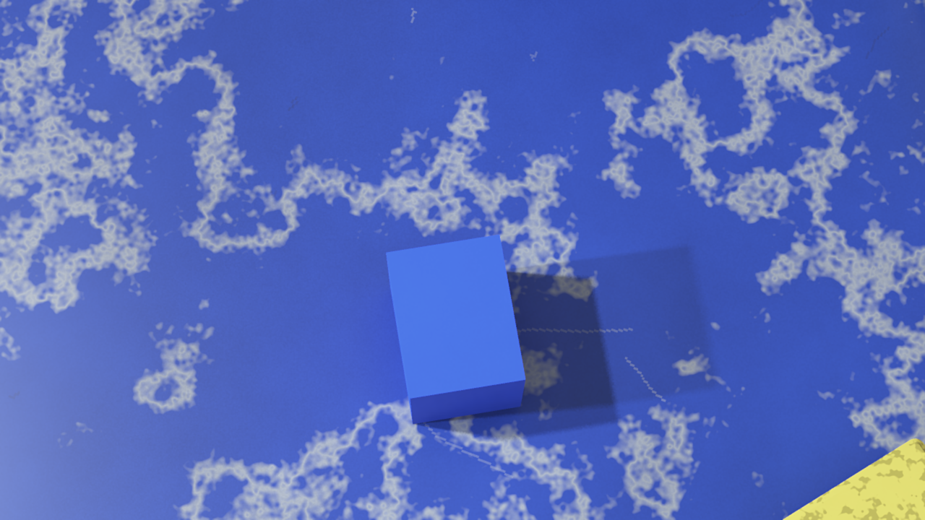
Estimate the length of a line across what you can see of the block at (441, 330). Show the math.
Real size: about 3.5 cm
Opposite edges: (399, 338), (514, 319)
Size in pixels = sqrt((514 - 399)^2 + (338 - 319)^2) = 117 px
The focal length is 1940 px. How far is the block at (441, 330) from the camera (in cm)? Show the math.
Distance from the camera = focal length * real size / size in pixels = 1940 * 3.5 / 117 = 58.0 cm
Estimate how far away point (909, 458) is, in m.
0.586
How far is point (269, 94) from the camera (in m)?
0.650
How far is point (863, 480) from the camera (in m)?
0.584
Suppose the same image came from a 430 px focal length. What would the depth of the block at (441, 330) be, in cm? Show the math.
Distance from the camera = focal length * real size / size in pixels = 430 * 3.5 / 117 = 12.9 cm
